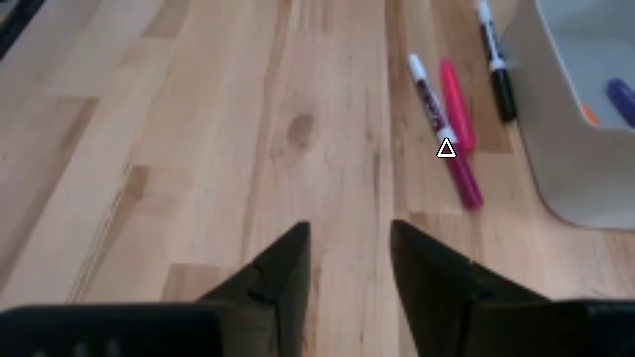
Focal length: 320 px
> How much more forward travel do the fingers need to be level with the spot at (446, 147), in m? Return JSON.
{"estimate_m": 0.118}
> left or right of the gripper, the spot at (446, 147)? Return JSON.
{"estimate": "right"}
